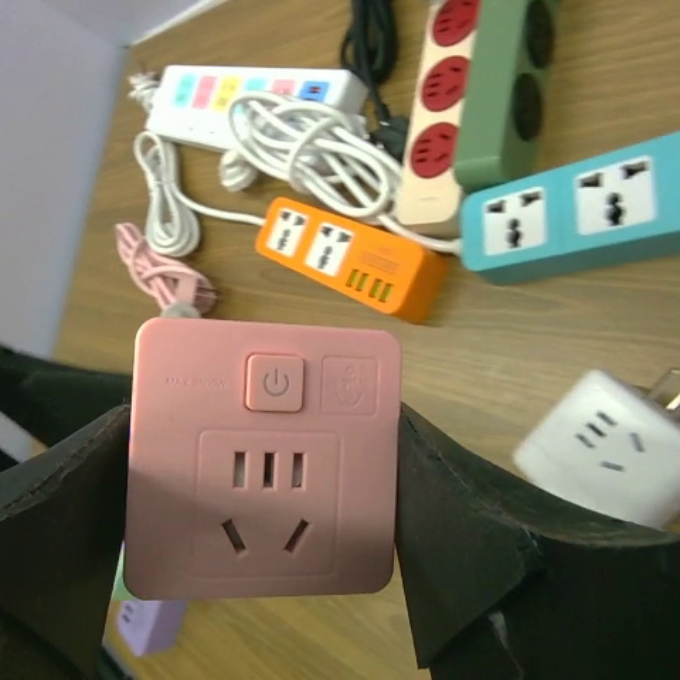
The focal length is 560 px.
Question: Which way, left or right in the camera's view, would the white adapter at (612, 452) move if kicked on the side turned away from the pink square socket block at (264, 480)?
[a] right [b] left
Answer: b

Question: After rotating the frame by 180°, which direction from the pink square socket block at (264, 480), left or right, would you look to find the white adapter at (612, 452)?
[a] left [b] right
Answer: a

